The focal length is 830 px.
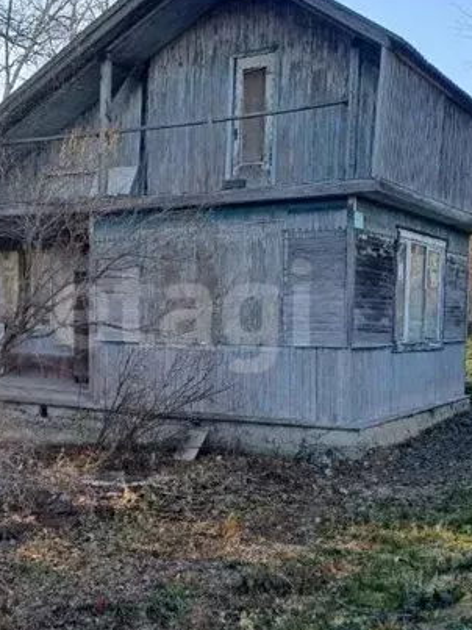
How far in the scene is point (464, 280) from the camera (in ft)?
53.0

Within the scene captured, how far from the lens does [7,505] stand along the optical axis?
811 cm

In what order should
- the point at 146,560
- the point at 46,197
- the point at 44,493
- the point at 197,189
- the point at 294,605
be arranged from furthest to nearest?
the point at 197,189 → the point at 46,197 → the point at 44,493 → the point at 146,560 → the point at 294,605

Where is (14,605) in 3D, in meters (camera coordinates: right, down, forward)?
(-1.54, 2.02, 5.66)

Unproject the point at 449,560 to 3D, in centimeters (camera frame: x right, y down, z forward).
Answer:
(166, 192, 658)

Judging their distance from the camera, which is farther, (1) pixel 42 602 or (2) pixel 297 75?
(2) pixel 297 75

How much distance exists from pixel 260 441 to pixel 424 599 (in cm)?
574

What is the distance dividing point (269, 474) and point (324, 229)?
331 centimetres

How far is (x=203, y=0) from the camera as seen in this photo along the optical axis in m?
12.0

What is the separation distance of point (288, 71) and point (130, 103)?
106 inches

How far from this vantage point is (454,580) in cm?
599

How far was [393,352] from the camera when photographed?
40.2 feet

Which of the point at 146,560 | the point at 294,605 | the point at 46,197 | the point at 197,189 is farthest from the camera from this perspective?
the point at 197,189

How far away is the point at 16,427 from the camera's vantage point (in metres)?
12.5

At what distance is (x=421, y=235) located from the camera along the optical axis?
44.1 ft

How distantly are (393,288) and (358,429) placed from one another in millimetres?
2413

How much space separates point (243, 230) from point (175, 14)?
337 centimetres

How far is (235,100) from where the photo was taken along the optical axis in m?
12.1

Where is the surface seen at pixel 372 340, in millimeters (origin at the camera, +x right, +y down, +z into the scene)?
(1864, 342, 11467)

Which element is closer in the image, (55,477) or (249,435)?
(55,477)

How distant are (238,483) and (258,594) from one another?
11.9 feet

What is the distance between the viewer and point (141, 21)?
1183 cm

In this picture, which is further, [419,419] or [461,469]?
[419,419]
